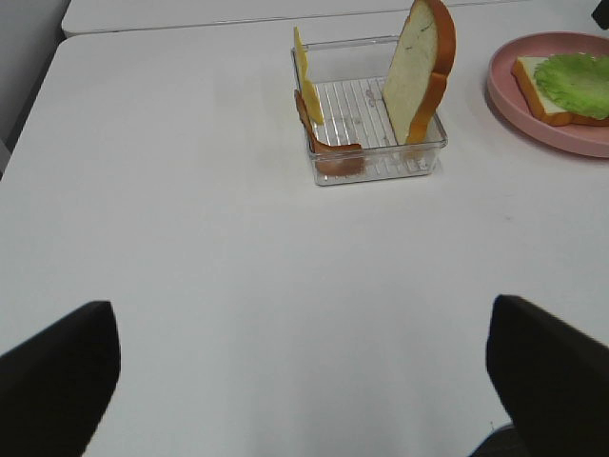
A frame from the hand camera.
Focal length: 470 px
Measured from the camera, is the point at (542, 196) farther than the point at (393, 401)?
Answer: Yep.
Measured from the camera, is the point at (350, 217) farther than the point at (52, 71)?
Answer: Nope.
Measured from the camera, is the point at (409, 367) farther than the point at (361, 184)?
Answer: Nope.
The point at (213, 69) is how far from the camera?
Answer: 0.617 metres.
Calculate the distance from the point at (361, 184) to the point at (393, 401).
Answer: 0.215 metres.
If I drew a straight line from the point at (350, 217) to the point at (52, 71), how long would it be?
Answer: 0.454 metres.
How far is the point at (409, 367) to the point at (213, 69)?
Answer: 0.444 metres.
